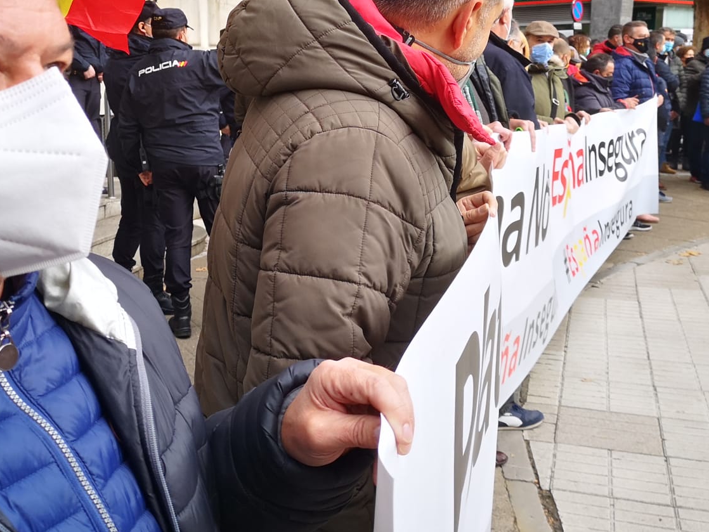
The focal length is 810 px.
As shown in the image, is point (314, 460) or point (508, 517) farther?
point (508, 517)

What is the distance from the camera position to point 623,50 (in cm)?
995

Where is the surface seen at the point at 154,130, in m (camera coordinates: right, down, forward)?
(-1.40, -0.94, 5.48)

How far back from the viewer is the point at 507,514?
11.8ft

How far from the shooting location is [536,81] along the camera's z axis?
6.92 metres

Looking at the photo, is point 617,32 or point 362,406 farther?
point 617,32

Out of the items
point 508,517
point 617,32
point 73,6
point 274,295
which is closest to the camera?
point 274,295

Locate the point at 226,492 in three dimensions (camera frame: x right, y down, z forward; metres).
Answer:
(-0.23, 0.39, 1.43)

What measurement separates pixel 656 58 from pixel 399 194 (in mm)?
12159

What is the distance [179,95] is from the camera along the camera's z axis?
17.8 ft

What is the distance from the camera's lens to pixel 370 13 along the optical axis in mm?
1871

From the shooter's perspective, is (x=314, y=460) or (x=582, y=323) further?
(x=582, y=323)

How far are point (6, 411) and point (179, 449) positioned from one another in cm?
32

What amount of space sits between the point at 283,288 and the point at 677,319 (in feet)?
17.0

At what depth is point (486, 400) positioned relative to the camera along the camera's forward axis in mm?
2037

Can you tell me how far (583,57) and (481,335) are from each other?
10.9 metres

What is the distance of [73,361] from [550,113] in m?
6.29

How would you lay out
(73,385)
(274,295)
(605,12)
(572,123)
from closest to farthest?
1. (73,385)
2. (274,295)
3. (572,123)
4. (605,12)

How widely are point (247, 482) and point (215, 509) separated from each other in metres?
0.10

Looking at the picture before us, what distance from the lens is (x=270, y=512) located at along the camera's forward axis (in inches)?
55.5

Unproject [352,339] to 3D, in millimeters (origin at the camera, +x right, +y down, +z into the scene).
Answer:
(-5, 151, 1692)

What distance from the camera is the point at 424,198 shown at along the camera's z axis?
5.96ft

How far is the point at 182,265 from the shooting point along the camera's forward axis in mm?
5601
